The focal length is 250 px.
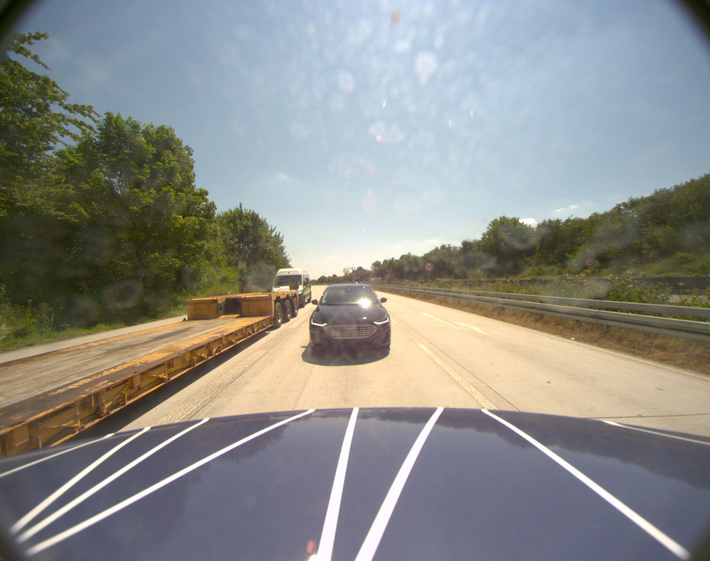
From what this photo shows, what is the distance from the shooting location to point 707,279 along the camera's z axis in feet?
46.8

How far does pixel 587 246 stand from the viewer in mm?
26845

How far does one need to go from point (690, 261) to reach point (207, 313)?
27847mm

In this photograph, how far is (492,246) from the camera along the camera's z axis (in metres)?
37.7

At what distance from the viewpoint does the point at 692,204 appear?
60.0 feet

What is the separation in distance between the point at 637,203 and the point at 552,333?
2521 centimetres

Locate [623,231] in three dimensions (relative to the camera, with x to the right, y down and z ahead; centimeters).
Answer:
(2274, -443, 2123)

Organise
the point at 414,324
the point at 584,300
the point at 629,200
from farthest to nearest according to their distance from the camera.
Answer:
the point at 629,200 > the point at 414,324 > the point at 584,300

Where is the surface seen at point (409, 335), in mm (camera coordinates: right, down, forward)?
(1592, 1556, 7463)

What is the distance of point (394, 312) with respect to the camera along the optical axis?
1277 cm

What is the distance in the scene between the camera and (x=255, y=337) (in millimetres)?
6768

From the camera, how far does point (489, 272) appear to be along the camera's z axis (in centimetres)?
3689

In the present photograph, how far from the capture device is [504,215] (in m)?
37.1

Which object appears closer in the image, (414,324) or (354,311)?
(354,311)

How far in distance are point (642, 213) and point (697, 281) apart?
24.9 feet

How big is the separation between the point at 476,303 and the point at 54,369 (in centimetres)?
1261

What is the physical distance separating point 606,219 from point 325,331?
31.7 metres

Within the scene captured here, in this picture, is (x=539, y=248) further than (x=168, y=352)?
Yes

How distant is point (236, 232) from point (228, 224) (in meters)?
4.30

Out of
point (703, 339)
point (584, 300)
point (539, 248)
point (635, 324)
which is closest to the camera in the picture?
point (703, 339)

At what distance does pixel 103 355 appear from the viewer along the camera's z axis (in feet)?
14.6

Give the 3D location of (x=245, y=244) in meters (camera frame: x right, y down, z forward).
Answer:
(-17.48, -6.17, 39.33)

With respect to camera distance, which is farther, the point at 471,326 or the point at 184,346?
the point at 471,326
